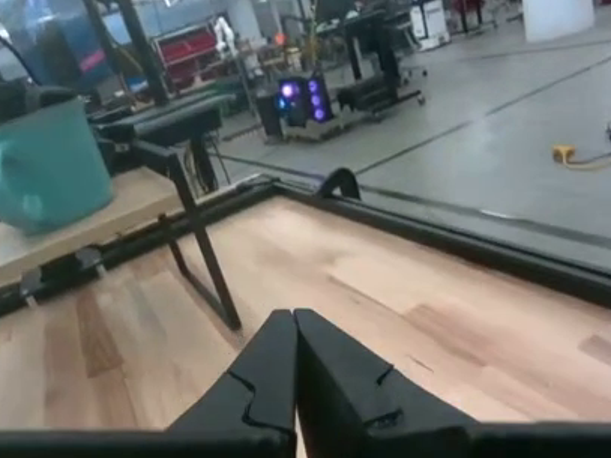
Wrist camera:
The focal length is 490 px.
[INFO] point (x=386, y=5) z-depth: 4.75 m
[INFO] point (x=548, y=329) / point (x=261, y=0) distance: 5.01 m
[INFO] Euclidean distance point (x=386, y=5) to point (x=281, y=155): 1.73 m
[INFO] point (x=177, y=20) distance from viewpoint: 4.73 m
